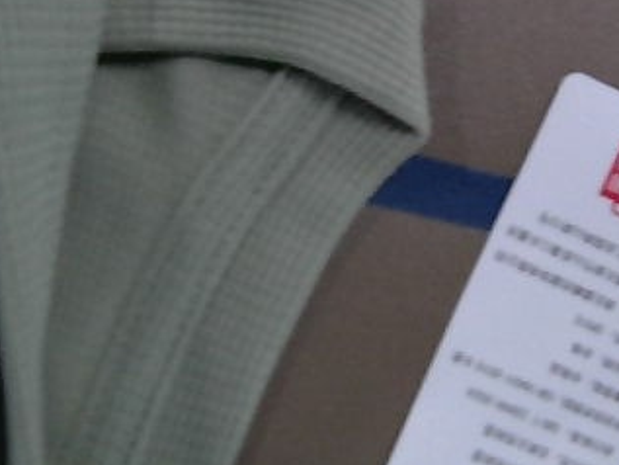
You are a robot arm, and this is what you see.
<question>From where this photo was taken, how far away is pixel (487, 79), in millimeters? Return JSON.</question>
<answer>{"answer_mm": 149}</answer>
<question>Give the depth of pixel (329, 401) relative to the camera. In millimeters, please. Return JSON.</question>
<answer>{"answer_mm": 153}</answer>
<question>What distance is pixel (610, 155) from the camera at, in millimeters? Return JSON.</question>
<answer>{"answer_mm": 151}</answer>
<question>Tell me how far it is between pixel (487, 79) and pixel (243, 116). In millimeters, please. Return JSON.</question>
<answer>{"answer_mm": 41}</answer>
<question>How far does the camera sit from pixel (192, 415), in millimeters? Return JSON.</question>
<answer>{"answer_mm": 151}</answer>
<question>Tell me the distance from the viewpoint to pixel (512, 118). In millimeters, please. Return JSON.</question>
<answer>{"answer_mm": 150}</answer>
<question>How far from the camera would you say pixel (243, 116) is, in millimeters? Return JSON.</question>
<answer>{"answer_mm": 145}</answer>
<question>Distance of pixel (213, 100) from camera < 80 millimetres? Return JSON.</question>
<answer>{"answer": false}</answer>
